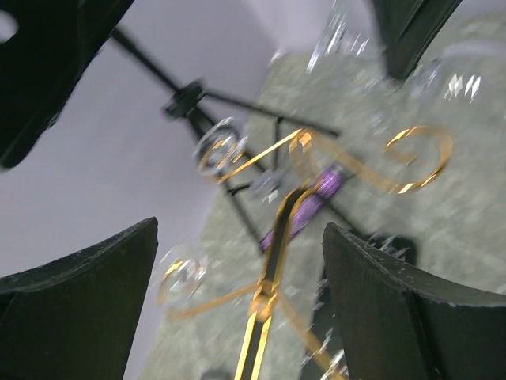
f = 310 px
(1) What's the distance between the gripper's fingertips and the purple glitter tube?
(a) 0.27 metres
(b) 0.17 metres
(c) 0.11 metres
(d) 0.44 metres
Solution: d
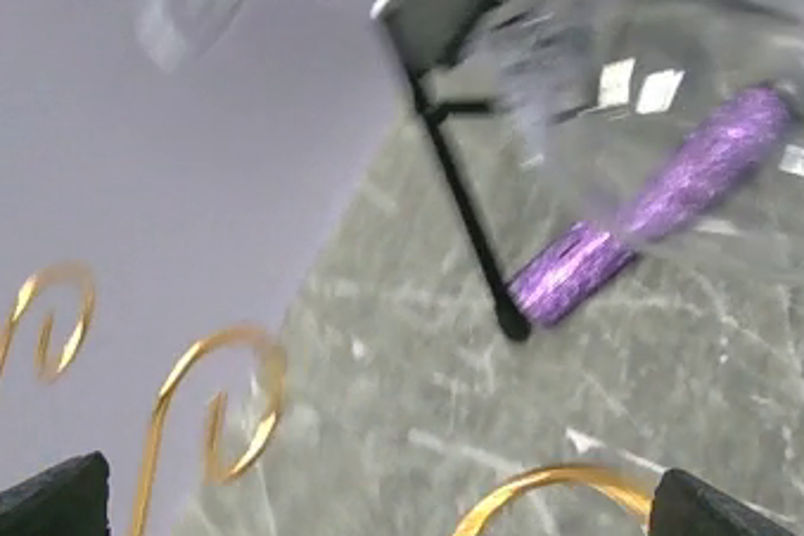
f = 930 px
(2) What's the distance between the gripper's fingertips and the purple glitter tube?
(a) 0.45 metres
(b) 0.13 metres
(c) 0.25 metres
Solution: a
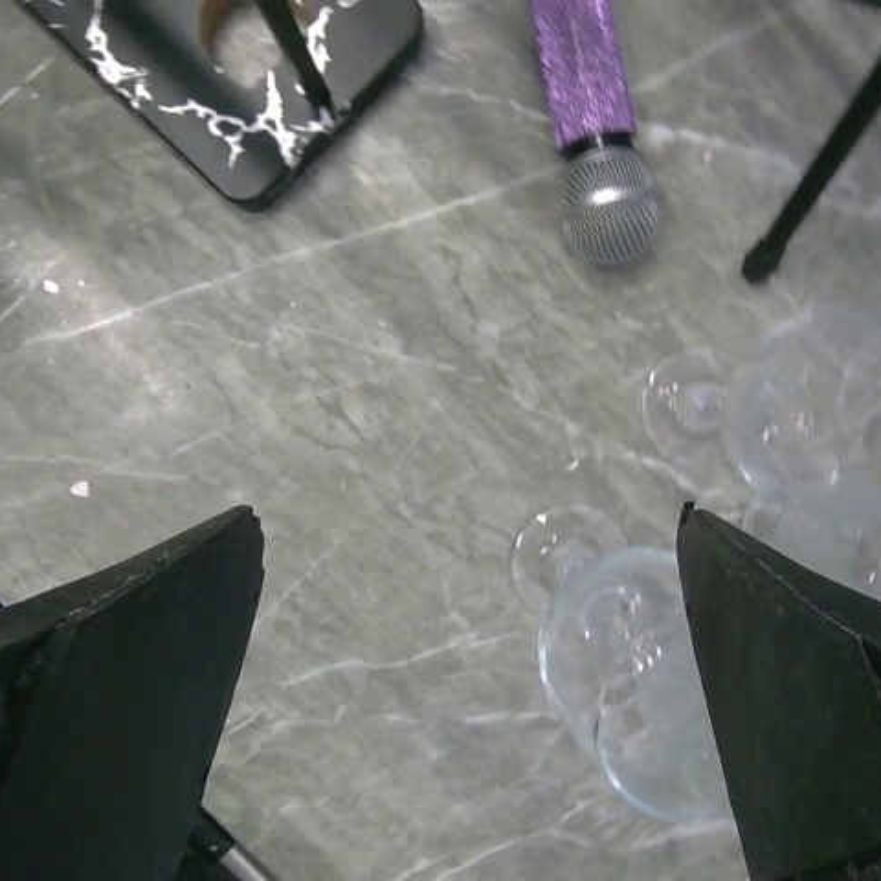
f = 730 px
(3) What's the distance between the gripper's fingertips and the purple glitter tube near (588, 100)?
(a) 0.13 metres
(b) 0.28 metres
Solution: b
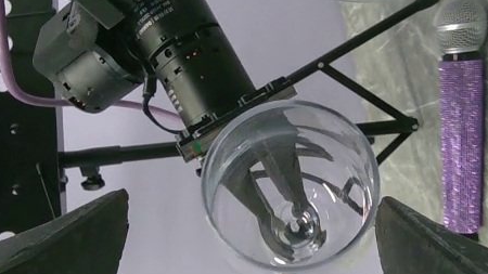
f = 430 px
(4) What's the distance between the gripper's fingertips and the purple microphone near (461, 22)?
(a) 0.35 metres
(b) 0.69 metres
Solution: a
